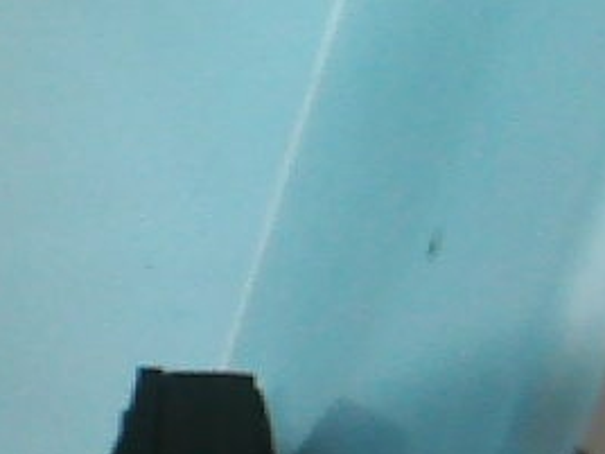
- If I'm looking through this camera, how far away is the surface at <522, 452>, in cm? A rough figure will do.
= 7
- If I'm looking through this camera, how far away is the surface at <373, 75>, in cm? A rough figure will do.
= 14
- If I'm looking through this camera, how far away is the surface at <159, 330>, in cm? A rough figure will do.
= 20
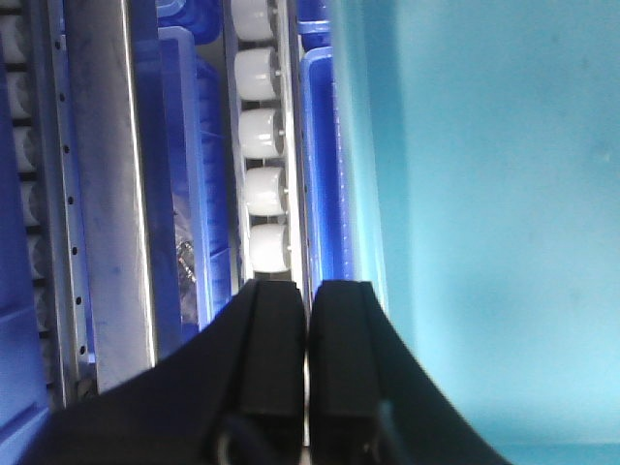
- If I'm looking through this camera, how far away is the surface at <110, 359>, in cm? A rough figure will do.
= 27
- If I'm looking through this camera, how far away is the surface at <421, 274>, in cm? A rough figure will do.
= 23
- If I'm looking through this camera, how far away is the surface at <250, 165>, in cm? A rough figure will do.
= 28
